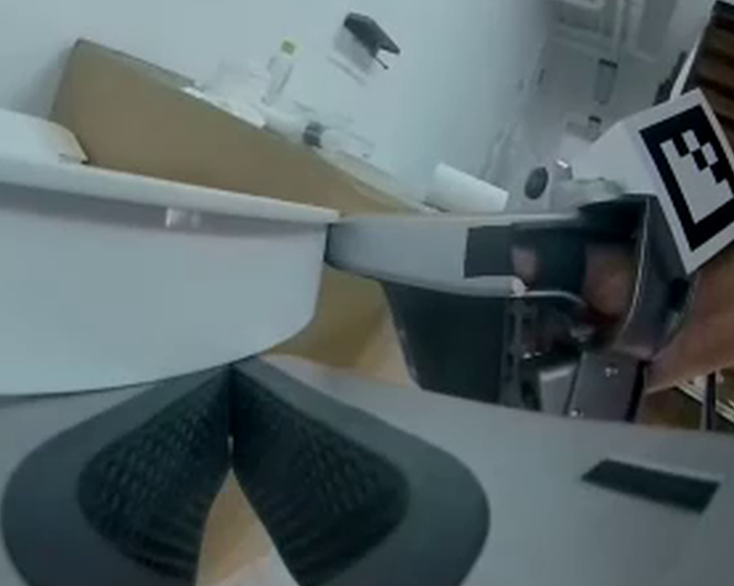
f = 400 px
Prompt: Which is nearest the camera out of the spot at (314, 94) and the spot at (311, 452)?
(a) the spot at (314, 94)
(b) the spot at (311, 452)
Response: (b)

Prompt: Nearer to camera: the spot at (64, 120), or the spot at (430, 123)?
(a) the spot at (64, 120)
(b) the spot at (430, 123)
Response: (a)

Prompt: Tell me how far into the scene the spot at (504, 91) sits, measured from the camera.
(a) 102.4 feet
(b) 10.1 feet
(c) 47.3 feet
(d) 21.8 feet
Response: (b)

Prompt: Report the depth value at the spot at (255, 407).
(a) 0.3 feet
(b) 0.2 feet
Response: (a)

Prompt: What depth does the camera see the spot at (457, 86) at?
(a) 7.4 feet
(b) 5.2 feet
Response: (a)

